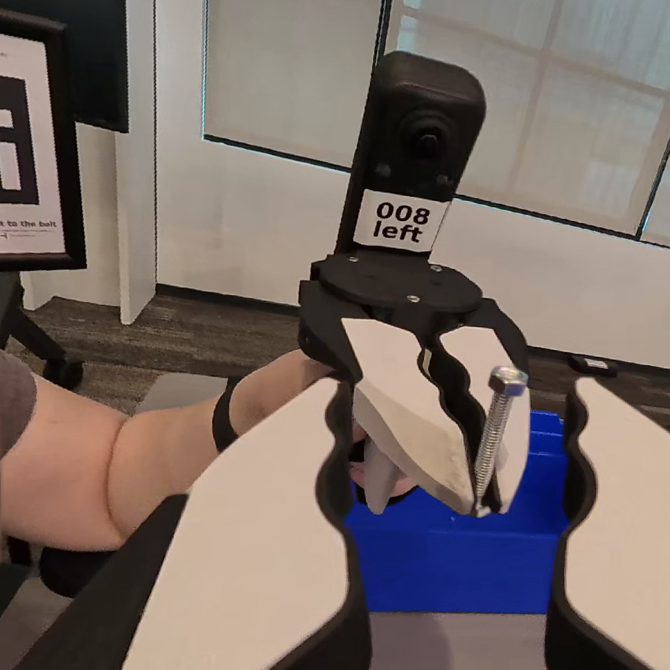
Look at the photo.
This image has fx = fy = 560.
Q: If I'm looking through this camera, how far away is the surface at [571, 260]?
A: 2.94 m.
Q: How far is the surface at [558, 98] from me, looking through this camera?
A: 2.74 m.
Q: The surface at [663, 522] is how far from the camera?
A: 0.07 m.
